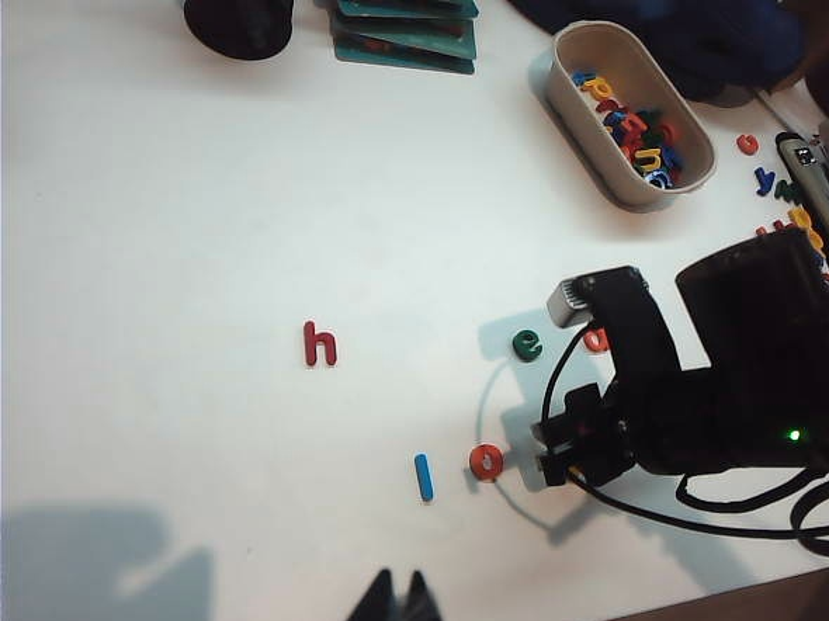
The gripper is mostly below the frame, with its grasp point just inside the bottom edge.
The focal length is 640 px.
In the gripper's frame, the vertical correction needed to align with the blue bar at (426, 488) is 8.7 inches down.
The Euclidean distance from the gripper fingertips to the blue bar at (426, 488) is 13.7 inches.
